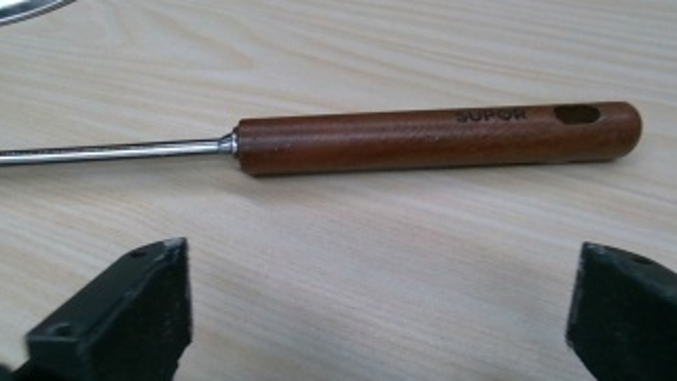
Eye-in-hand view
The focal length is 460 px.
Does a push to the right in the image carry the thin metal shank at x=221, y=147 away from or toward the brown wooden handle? toward
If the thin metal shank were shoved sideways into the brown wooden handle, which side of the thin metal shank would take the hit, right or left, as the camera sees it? right
